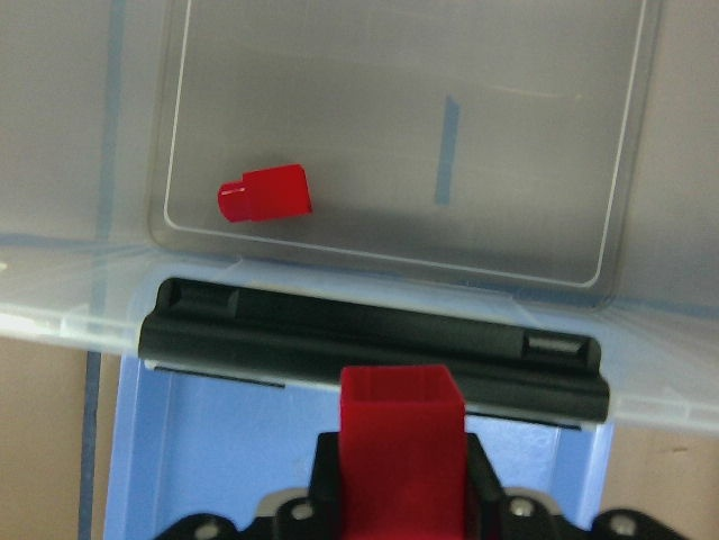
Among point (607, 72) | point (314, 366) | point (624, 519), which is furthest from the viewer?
point (607, 72)

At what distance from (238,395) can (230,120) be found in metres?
0.194

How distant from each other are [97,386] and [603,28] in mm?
437

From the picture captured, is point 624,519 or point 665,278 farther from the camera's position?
point 665,278

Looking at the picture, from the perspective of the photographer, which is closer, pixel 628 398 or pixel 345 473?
pixel 345 473

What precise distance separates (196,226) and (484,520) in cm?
30.1

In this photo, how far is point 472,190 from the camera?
1.195 feet

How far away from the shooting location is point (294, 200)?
1.085 ft

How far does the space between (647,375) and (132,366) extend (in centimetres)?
30.6

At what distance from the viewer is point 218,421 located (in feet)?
1.235

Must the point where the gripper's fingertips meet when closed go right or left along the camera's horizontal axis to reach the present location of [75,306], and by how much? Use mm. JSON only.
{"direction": "left", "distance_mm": 130}

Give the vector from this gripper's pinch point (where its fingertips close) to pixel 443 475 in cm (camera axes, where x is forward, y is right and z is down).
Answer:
(-2.4, 0.9, -0.4)

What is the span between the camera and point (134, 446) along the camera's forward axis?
35.8 cm

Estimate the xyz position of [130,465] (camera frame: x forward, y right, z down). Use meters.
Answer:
(0.358, -0.161, 0.135)

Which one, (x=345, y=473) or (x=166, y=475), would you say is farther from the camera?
(x=166, y=475)

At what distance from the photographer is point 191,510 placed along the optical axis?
382 millimetres

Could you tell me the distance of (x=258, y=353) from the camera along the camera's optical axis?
0.199 m

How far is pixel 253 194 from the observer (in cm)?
33.0

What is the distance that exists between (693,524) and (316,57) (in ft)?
1.438

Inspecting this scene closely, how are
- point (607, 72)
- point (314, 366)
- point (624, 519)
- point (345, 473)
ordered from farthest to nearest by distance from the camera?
point (607, 72) > point (314, 366) > point (345, 473) > point (624, 519)

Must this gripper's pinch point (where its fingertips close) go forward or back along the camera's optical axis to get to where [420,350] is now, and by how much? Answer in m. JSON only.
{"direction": "forward", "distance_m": 0.043}

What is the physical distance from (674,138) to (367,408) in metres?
0.334

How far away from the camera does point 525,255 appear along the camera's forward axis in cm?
36.8

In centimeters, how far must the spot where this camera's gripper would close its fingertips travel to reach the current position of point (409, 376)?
2.8

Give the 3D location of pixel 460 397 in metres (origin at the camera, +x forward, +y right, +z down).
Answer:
(0.140, 0.026, 0.035)

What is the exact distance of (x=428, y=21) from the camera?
0.355m

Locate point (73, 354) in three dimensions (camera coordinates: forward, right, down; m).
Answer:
(0.376, -0.211, 0.062)
